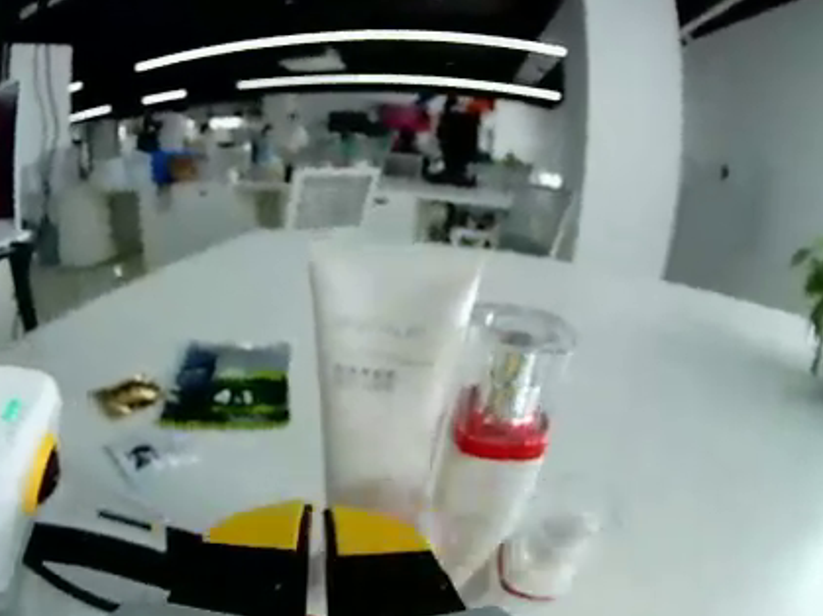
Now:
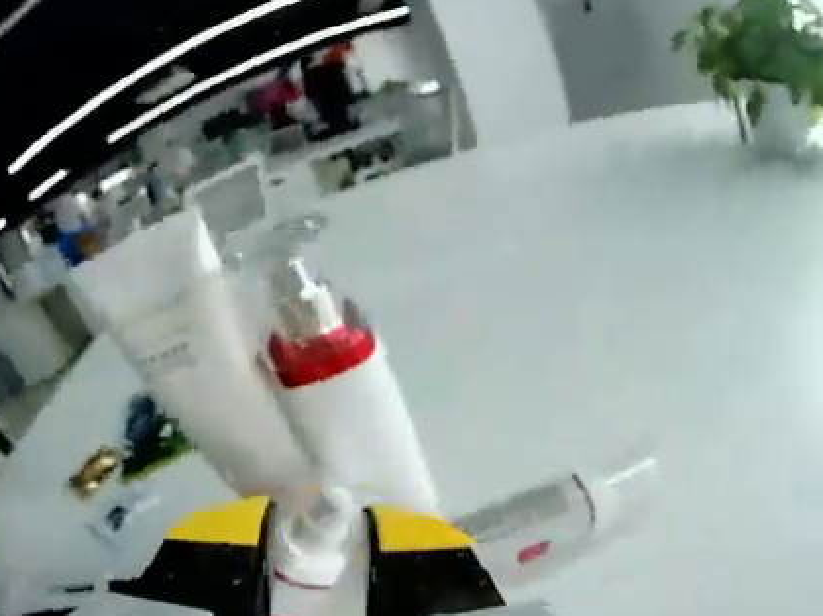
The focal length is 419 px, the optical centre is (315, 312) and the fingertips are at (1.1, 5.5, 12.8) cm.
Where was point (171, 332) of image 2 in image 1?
[385, 355]
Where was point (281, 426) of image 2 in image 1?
[429, 477]
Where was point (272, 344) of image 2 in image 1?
[468, 410]
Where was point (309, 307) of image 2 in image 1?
[514, 395]
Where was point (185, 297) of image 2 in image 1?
[419, 334]
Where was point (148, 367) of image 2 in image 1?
[342, 374]
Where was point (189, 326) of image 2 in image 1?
[406, 360]
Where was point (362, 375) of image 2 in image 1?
[525, 470]
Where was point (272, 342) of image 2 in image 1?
[468, 408]
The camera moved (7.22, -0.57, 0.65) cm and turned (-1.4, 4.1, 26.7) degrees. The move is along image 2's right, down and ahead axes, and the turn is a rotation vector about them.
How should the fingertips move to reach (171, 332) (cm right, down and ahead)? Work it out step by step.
Match in image 1: (385, 355)
Lens distortion: small
Corrected for the turn = (385, 355) rotated by (1.4, -4.1, -26.7) degrees = (365, 316)
Shift in x = 365 - 171 = 194 px
Pixels from centre = 365 - 315 = 50 px
Depth = (focal length * move right - pixels from centre * move ahead) / shift = (419 * 7.22 - 50 * 0.65) / 194 = (3025.18 - 32.5) / 194 = 2992.68 / 194 = 15.4 cm
Right of the camera ≈ -5.5 cm
Down from the camera ≈ 0.8 cm
From the fingertips = (right, down, depth) - fingertips = (-5.5, 0.8, 15.4) - (1.1, 5.5, 12.8) = (-6.6, -4.7, 2.6) cm
Between the fingers? no
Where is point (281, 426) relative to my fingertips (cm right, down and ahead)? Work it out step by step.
Match in image 1: (429, 477)
Lens distortion: too large to triangulate
Estimated depth ≈ 16.4 cm
Right of the camera = (x - centre x) * depth / focal length = (281 - 315) * 16.4 / 419 = -1.3 cm
Down from the camera = (y - centre y) * depth / focal length = (426 - 312) * 16.4 / 419 = 4.5 cm
From the fingertips = (right, down, depth) - fingertips = (-1.3, 4.5, 16.4) - (1.1, 5.5, 12.8) = (-2.4, -1.0, 3.6) cm
Between the fingers? no
